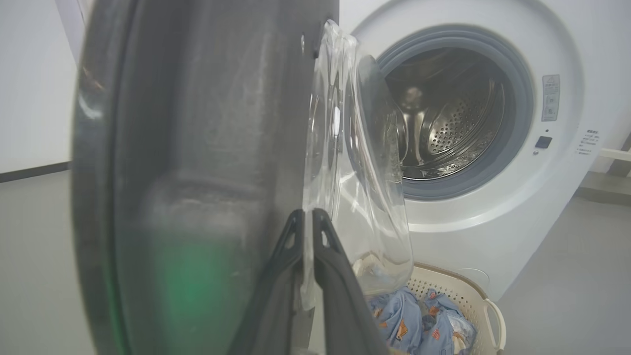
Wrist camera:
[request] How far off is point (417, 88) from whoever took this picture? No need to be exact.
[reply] Roughly 0.45 m from the viewpoint.
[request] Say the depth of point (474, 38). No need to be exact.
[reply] 0.38 m from the camera.
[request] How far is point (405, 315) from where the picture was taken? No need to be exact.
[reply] Depth: 0.51 m.
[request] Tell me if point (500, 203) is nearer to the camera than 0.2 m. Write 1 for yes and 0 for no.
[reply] 0
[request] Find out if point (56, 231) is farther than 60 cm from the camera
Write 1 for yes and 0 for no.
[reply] 1
